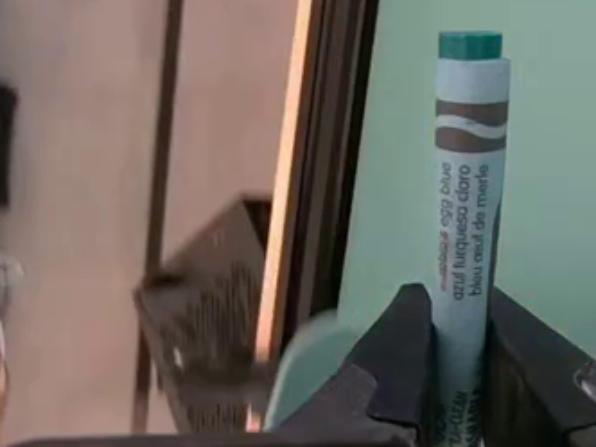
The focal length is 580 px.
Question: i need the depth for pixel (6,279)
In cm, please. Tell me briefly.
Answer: Its depth is about 230.2 centimeters.

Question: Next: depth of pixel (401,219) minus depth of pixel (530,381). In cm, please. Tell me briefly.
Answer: My estimate is 14.6 centimeters.

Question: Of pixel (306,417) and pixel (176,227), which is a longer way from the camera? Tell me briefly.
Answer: Pixel (176,227), it's more distant.

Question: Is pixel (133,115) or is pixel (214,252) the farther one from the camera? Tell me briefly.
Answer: Pixel (133,115) is farther.

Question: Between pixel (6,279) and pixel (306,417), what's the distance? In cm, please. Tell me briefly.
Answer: Looks like 247.1 centimeters.

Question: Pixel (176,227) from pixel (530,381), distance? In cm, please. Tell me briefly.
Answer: Roughly 160.4 centimeters.

